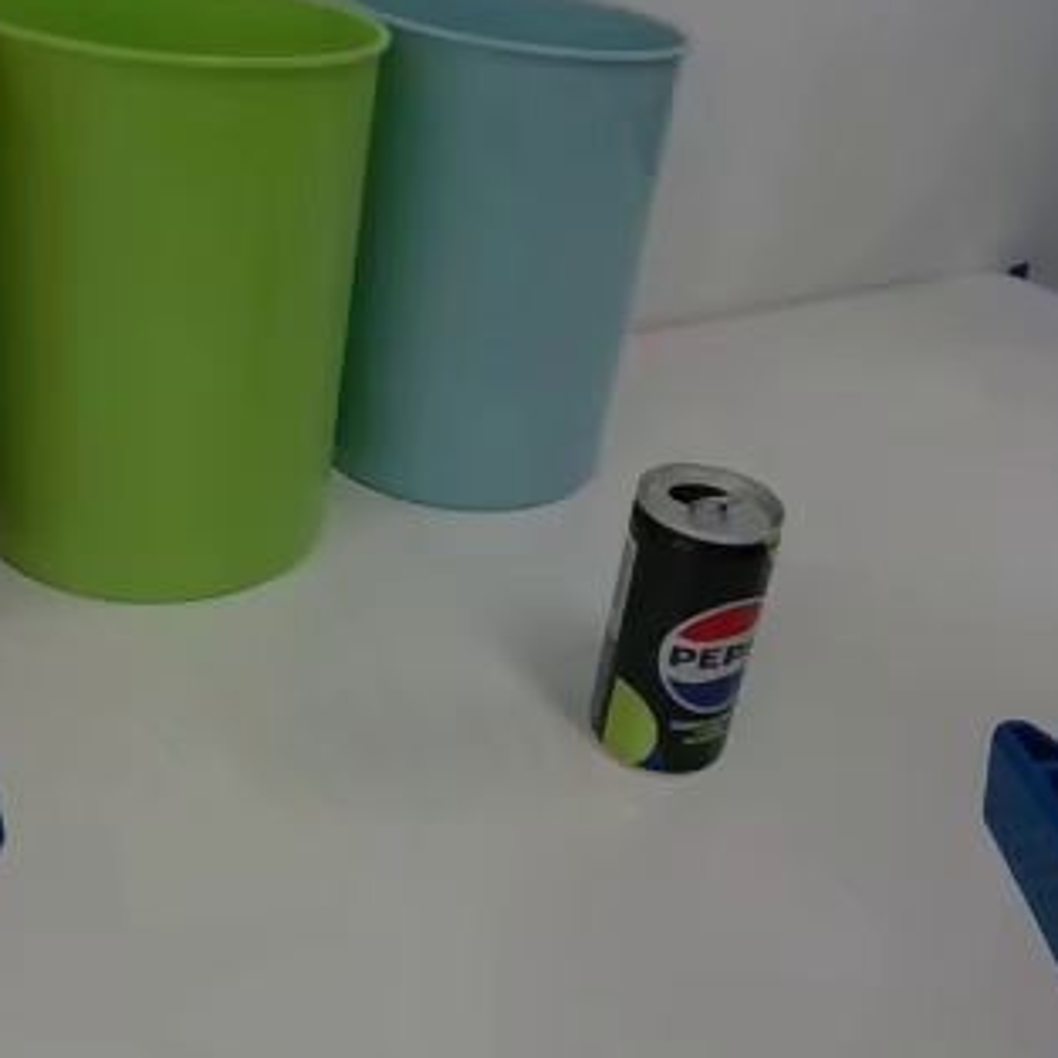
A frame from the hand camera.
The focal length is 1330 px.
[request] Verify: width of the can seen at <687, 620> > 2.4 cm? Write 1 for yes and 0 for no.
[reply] 1
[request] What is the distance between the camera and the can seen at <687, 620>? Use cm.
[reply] 42.6 cm or so.
